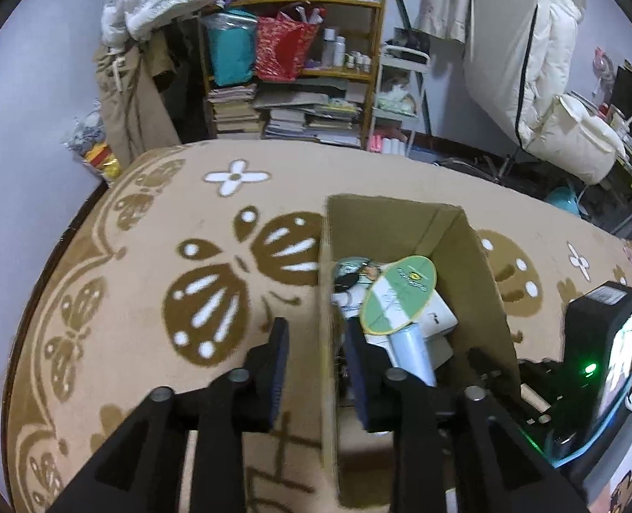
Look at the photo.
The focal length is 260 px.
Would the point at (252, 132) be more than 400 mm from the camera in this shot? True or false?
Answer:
True
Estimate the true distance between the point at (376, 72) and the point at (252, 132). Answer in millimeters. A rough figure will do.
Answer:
591
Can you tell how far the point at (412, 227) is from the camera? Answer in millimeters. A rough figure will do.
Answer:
265
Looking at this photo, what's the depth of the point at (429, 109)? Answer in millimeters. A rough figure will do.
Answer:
1142
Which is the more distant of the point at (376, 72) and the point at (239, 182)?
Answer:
point at (376, 72)
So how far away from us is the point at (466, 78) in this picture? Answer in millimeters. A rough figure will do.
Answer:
790
